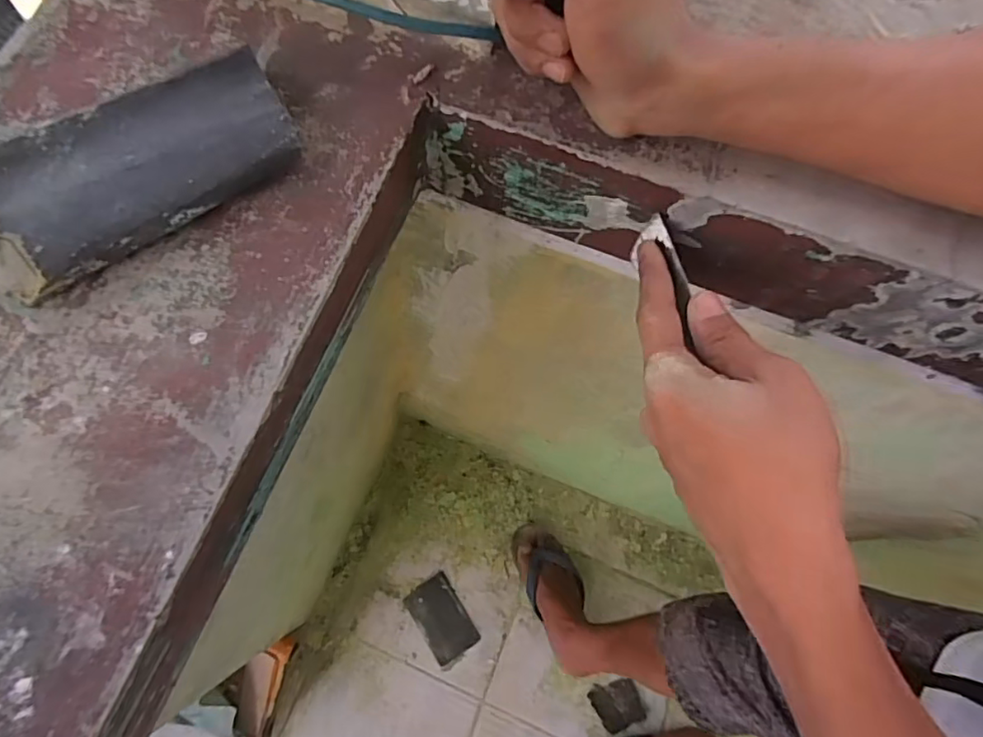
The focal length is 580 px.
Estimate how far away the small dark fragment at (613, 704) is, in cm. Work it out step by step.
Endpoints: (598, 682), (623, 732)
Real span ≈ 9.9 cm
Span in pixels = √((623 − 598)² + (732 − 682)²) = 56 px
Depth = focal length × real span / span in pixels = 580 × 9.9 / 56 = 102.5 cm
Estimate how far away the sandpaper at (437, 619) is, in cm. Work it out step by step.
Endpoints: (420, 582), (463, 656)
Real span ≈ 15.8 cm
Span in pixels = √((463 − 420)² + (656 − 582)²) = 86 px
Depth = focal length × real span / span in pixels = 580 × 15.8 / 86 = 106.6 cm
